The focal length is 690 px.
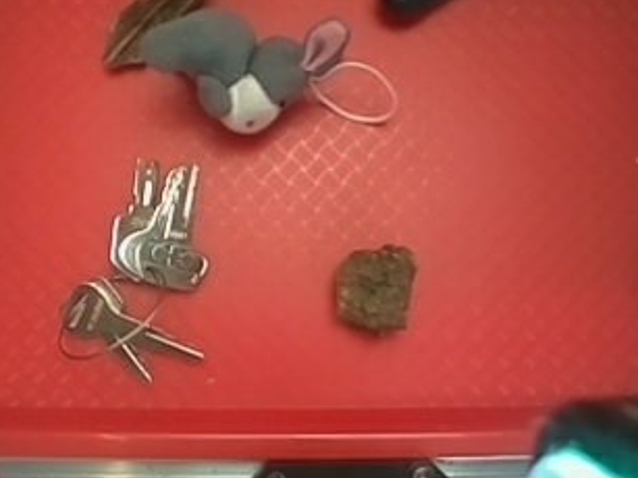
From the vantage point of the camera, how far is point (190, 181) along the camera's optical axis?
29.6cm

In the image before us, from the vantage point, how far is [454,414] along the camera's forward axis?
287 mm

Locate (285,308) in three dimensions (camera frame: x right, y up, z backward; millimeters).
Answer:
(-14, -30, -292)

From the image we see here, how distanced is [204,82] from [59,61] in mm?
83

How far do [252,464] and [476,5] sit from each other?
0.224m

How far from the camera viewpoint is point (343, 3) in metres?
0.308

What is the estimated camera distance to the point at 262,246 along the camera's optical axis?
0.295m

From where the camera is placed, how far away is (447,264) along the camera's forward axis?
0.298 m

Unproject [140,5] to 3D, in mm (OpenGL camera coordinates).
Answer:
(-77, 102, -296)

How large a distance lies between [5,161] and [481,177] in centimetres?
20.8

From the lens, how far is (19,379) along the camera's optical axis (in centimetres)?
28.2

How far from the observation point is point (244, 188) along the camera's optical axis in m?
0.297

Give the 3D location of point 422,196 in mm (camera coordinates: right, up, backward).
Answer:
(45, 19, -301)

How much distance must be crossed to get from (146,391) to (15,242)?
0.086 meters

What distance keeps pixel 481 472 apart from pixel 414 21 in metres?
0.198

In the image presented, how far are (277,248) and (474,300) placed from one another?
0.288 ft

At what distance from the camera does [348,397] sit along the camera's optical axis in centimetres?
29.0

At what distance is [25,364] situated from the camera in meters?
0.283
